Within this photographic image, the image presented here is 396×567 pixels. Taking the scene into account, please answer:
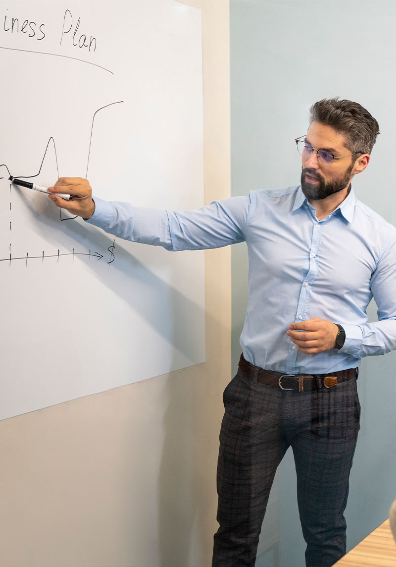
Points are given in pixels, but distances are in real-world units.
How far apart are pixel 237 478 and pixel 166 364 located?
38 centimetres

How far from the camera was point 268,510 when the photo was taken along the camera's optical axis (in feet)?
4.77

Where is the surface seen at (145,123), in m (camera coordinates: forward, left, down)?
(1.38, 0.14, -0.43)

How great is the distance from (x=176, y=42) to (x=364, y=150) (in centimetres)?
63

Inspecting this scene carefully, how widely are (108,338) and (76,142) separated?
50 cm

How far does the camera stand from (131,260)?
1.40 metres

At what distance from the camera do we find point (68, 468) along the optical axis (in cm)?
131

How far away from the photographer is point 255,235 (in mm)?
1381

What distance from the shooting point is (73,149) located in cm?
122

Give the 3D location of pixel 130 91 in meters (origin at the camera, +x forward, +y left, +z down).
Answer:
(1.33, 0.18, -0.50)

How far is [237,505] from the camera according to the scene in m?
1.42

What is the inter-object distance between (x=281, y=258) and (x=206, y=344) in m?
0.48

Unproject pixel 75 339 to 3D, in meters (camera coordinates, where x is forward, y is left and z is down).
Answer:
(1.29, 0.31, 0.14)

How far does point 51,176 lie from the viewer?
1189 millimetres

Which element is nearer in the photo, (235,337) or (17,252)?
(17,252)

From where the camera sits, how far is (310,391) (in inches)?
51.4

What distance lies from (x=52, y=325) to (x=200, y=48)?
92cm

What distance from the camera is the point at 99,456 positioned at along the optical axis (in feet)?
4.53

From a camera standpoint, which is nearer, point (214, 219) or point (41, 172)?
point (41, 172)

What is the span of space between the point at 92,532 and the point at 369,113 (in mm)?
1294

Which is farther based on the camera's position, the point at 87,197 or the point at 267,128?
the point at 267,128
